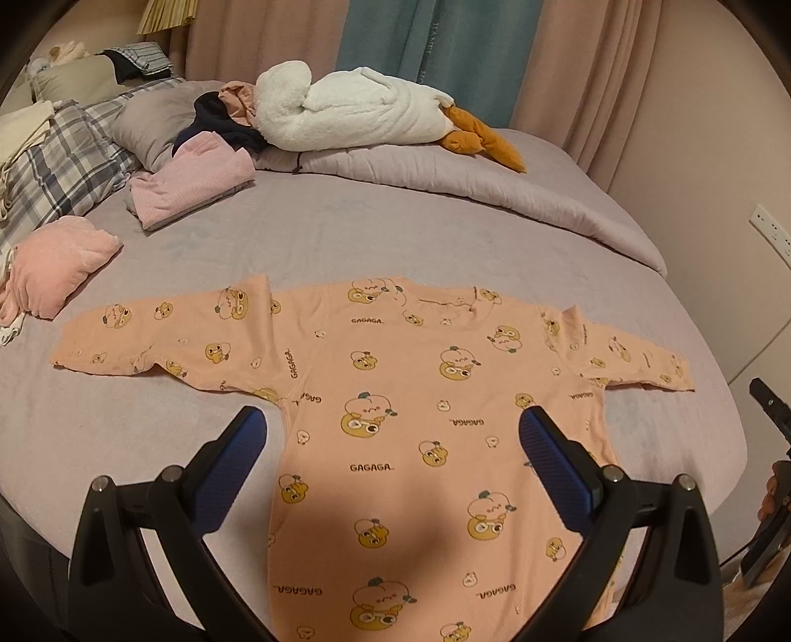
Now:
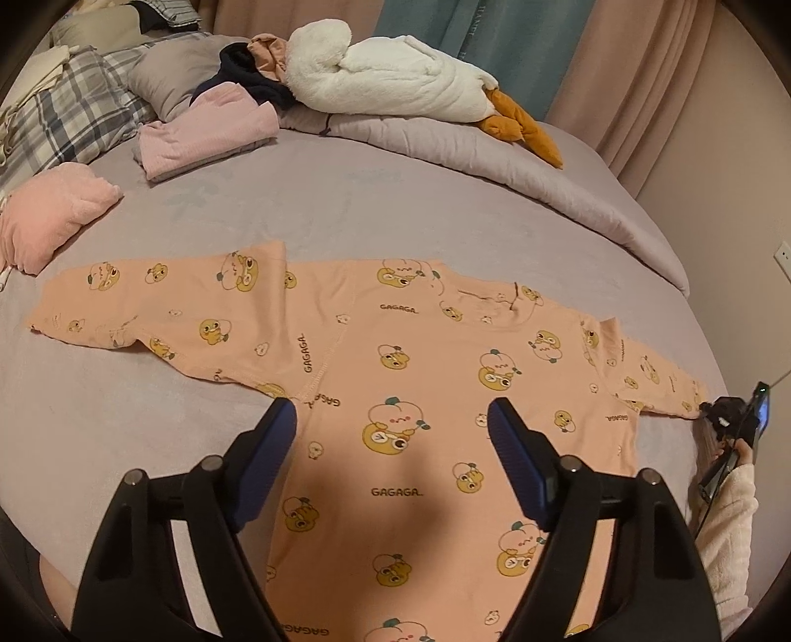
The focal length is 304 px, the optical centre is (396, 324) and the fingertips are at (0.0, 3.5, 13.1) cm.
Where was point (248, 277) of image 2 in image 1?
[240, 307]
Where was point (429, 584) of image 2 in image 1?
[406, 546]
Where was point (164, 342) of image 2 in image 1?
[178, 364]
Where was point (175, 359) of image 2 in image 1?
[188, 376]
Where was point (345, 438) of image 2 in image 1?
[326, 426]
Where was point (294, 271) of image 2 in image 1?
[278, 299]
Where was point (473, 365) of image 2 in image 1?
[434, 361]
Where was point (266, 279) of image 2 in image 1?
[255, 308]
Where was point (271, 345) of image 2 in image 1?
[263, 359]
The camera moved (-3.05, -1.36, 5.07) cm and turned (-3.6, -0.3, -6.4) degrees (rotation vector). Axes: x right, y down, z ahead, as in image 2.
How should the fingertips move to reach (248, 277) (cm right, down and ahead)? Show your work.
Match in image 1: (240, 307)
Lens distortion: small
Without the rotation = (240, 307) rotated by (3.6, 0.3, 6.4) degrees = (245, 271)
Parallax in y = 271 - 277 = -6 px, too small to triangulate
Depth by eye: about 24.1 cm
Right of the camera: about -13.0 cm
Down from the camera: about -4.1 cm
Offset = (right, down, depth) - fingertips = (-13.0, -4.1, 24.1) - (0.0, 3.5, 13.1) = (-13.0, -7.6, 11.0) cm
Between the fingers? no
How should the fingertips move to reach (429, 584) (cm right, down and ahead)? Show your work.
Match in image 1: (406, 546)
Lens distortion: too large to triangulate
Depth by eye: about 14.0 cm
Right of the camera: about 2.1 cm
Down from the camera: about 16.6 cm
Offset = (right, down, depth) - fingertips = (2.1, 16.6, 14.0) - (0.0, 3.5, 13.1) = (2.1, 13.1, 0.9) cm
Between the fingers? no
